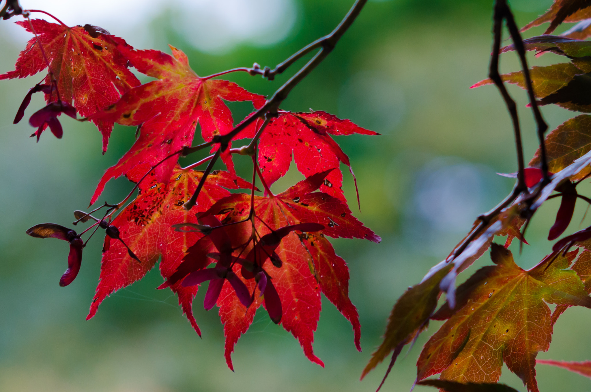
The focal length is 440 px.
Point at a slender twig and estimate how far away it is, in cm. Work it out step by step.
Position in the image: (141, 179)
Endpoints: (95, 210), (183, 147)
Size in the image = √((183 - 95)² + (210 - 147)²) = 108 px
Real size ≈ 3.1 cm
Distance = focal length · real size / size in the image = 440 · 3.1 / 108 = 12.6 cm
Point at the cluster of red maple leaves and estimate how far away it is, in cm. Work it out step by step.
Position in the image: (218, 217)
Endpoints: (18, 22), (357, 320)
Size in the image = √((357 - 18)² + (320 - 22)²) = 451 px
Real size ≈ 13.8 cm
Distance = focal length · real size / size in the image = 440 · 13.8 / 451 = 13.5 cm
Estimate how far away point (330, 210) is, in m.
0.128
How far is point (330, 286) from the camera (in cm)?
12.9
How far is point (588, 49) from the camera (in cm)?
12.6
